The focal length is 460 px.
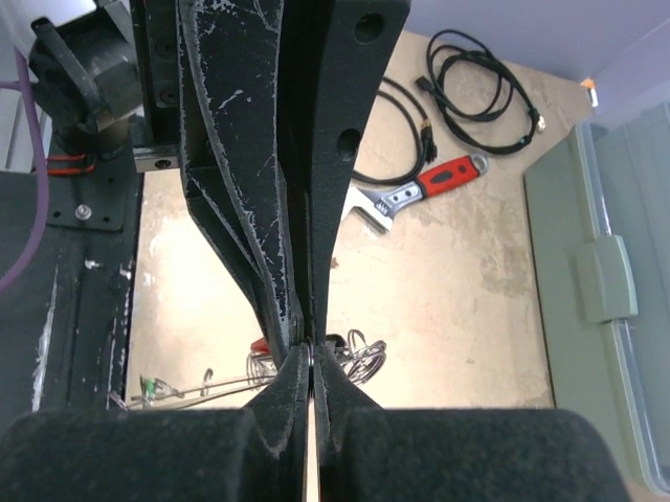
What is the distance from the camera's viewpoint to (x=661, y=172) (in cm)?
49.4

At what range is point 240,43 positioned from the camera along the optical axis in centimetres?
10.3

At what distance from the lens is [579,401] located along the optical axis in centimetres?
52.8

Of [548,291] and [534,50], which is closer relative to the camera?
[548,291]

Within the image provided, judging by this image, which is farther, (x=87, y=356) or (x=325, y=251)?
(x=87, y=356)

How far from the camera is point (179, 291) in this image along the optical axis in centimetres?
43.0

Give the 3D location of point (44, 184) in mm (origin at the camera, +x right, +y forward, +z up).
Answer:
(-223, 338, 51)

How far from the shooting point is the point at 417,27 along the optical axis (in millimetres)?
684

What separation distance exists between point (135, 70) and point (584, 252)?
49.9 centimetres

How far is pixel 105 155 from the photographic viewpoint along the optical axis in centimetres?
42.4

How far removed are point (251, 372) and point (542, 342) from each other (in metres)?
0.381

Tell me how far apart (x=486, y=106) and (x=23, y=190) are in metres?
0.610

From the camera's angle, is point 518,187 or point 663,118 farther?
point 518,187

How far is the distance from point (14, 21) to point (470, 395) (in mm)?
543

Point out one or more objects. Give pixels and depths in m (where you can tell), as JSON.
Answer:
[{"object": "green key", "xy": [147, 390], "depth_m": 0.391}, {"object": "red key", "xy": [261, 345]}, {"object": "thin keyring", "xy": [201, 388]}]

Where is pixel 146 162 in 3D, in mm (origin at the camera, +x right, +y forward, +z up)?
(-72, 171, 34)

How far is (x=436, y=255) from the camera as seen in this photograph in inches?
22.28

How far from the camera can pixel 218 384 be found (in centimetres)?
41.6
